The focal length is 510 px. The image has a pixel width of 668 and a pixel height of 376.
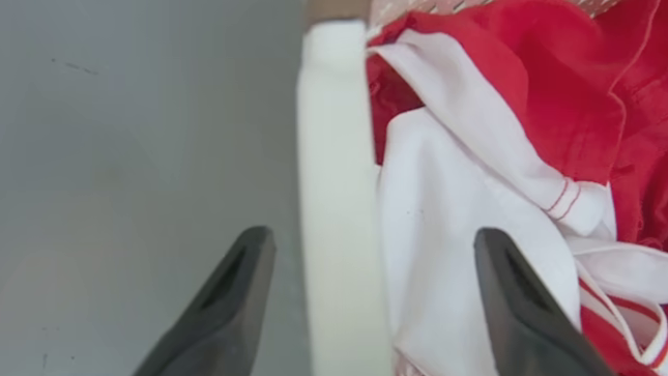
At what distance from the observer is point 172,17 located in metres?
0.202

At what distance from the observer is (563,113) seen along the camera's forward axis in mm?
171

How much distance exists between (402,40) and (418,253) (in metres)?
0.066

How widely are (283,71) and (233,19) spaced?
2.8 cm

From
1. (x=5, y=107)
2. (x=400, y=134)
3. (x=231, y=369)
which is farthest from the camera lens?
(x=5, y=107)

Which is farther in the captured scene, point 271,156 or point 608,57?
point 271,156

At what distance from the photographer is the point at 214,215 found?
0.687ft

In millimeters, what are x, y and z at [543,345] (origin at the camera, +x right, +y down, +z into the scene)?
(32, 24, 75)

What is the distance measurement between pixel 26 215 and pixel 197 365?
0.155 m

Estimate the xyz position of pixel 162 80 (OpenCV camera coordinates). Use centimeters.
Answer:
(-6.7, -4.2, 20.2)

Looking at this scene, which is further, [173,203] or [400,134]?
[173,203]

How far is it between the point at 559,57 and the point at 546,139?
27 millimetres

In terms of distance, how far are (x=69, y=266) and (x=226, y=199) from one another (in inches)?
2.54

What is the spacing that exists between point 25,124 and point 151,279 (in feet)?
0.242

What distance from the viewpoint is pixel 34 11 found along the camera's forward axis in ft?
0.624

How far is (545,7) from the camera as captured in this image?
0.166 m

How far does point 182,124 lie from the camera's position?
0.205 m

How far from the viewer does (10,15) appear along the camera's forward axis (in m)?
0.188

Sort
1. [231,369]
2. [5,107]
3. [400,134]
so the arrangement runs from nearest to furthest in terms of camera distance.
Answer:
1. [231,369]
2. [400,134]
3. [5,107]

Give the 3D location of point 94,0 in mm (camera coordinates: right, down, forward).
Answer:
(-89, -70, 195)

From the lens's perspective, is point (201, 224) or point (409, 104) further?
point (201, 224)

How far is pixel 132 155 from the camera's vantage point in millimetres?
201

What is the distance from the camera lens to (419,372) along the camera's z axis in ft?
0.524
